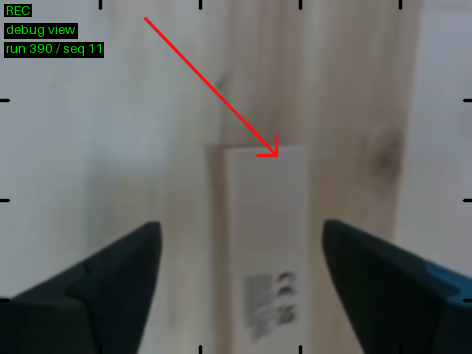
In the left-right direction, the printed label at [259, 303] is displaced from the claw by 0.8 centimeters to the right.
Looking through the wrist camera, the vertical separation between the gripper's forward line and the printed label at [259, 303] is 3.3 centimeters down.
